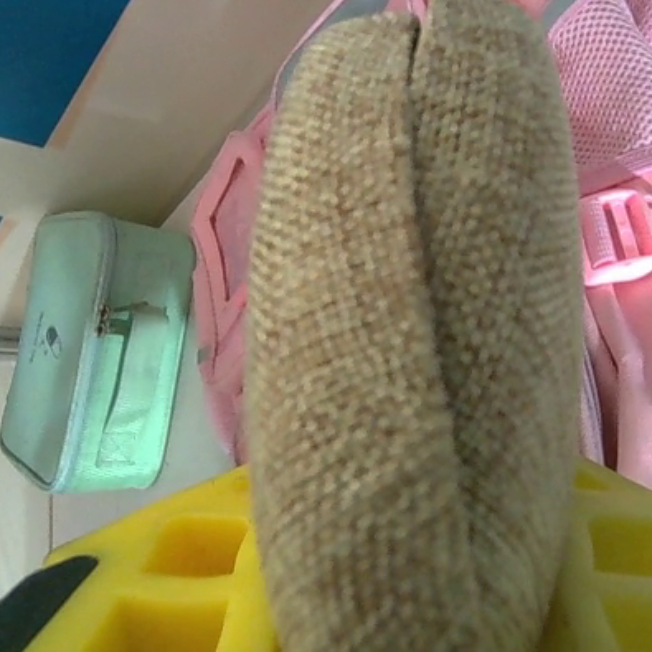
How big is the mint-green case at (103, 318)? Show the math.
Real span ≈ 24.0 cm
Edge pixels: (73, 491), (121, 221)
Span in the image = √((121 − 73)² + (491 − 221)²) = 274 px
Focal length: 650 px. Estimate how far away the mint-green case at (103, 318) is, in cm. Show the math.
Depth = focal length × real span / span in the image = 650 × 24.0 / 274 = 56.9 cm
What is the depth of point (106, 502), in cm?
68.5
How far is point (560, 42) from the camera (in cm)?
25.8
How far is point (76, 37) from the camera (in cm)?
52.5
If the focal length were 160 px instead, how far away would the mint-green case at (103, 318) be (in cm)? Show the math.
Depth = focal length × real span / span in the image = 160 × 24.0 / 274 = 14.0 cm
